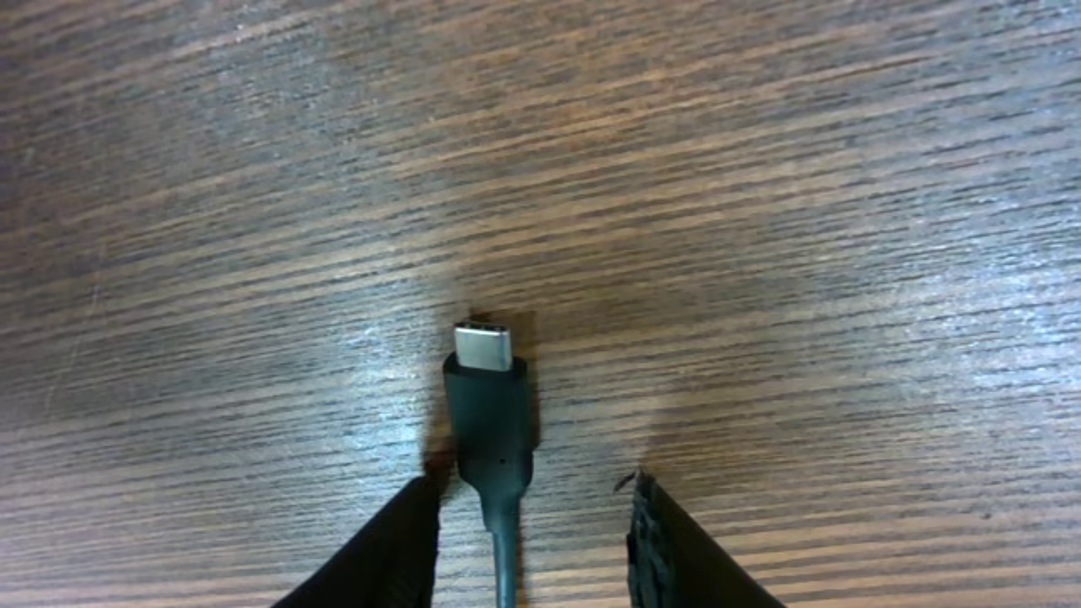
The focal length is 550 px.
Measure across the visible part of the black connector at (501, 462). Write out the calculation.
True size ≈ 1.2 cm
Opposite edges: (458, 468), (531, 459)
Size in pixels = √((531 - 458)² + (468 - 459)²) = 74 px
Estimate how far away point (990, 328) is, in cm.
7.4
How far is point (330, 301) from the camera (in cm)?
8.0
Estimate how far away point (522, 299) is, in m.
0.078
